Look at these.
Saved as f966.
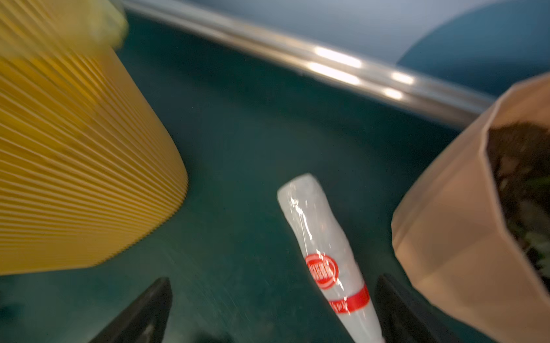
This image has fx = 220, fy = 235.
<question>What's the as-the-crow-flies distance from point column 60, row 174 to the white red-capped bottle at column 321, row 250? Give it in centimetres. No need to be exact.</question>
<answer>The direct distance between point column 60, row 174 and the white red-capped bottle at column 321, row 250 works out to 24 centimetres.</answer>
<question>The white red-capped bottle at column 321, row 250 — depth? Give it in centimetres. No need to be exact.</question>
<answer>Along the camera's viewing axis, the white red-capped bottle at column 321, row 250 is 25 centimetres out.</answer>
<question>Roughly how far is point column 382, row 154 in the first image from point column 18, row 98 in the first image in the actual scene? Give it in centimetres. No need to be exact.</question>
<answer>The segment joining point column 382, row 154 in the first image and point column 18, row 98 in the first image has a length of 38 centimetres.</answer>
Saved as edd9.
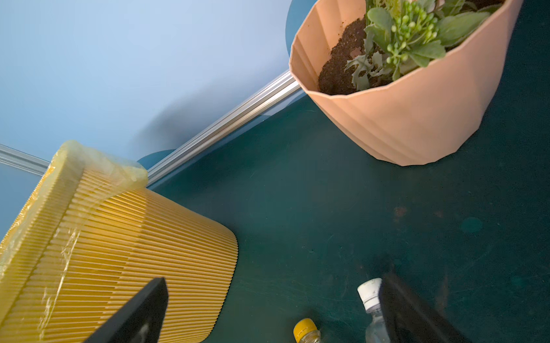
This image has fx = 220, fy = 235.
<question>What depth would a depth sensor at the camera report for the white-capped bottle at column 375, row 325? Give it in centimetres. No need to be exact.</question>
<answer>In camera coordinates, the white-capped bottle at column 375, row 325 has a depth of 23 centimetres.</answer>
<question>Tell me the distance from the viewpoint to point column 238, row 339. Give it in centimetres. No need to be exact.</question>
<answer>Point column 238, row 339 has a depth from the camera of 36 centimetres.</answer>
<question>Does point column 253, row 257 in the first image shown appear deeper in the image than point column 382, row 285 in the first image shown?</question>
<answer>Yes.</answer>
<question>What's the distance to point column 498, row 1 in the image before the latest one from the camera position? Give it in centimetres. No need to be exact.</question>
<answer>Along the camera's viewing axis, point column 498, row 1 in the image before the latest one is 22 centimetres out.</answer>
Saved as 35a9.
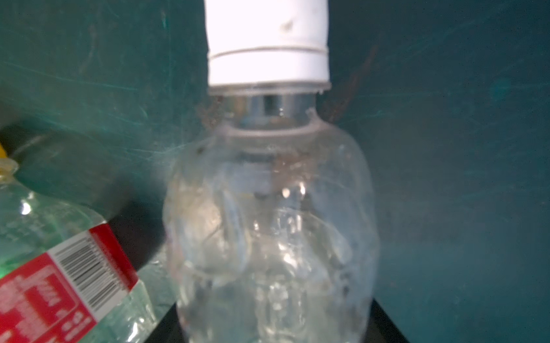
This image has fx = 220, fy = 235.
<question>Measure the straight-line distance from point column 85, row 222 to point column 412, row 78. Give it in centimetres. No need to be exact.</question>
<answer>The estimated distance from point column 412, row 78 to point column 85, row 222 is 15 centimetres.</answer>
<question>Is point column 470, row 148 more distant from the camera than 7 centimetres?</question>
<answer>Yes.</answer>
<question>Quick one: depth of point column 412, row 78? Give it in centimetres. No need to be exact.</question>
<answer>The distance from the camera to point column 412, row 78 comes out to 9 centimetres.</answer>
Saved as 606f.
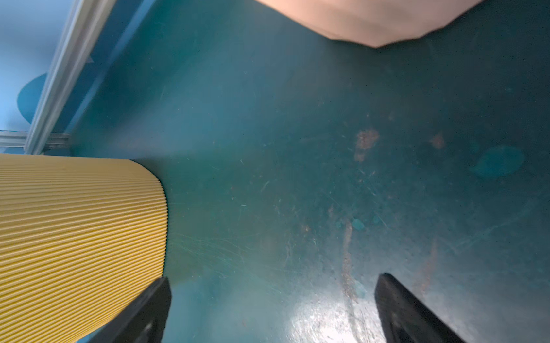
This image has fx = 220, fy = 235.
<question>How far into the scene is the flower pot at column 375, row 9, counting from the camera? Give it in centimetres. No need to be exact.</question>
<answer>The range from the camera to the flower pot at column 375, row 9 is 9 centimetres.</answer>
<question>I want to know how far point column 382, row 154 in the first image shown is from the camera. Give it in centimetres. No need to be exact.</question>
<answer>The camera is separated from point column 382, row 154 in the first image shown by 35 centimetres.</answer>
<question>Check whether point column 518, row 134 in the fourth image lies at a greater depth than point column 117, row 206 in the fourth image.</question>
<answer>No.</answer>
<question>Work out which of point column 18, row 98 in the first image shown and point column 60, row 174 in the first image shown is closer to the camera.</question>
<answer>Weighing point column 18, row 98 in the first image shown against point column 60, row 174 in the first image shown for camera distance, the nearer is point column 18, row 98 in the first image shown.</answer>
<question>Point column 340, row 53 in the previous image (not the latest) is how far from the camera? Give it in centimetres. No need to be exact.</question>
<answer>The estimated depth of point column 340, row 53 in the previous image (not the latest) from the camera is 9 centimetres.</answer>
